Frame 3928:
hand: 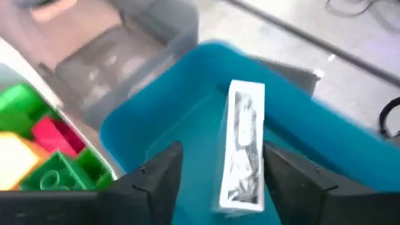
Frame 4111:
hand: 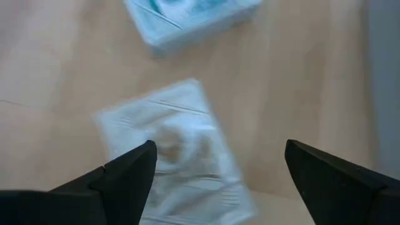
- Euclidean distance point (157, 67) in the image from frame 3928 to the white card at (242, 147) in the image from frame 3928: 9.8 centimeters
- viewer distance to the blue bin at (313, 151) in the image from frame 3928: 16.7 centimeters
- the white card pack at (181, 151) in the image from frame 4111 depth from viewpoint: 12.7 centimeters
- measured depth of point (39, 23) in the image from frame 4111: 15.0 centimeters
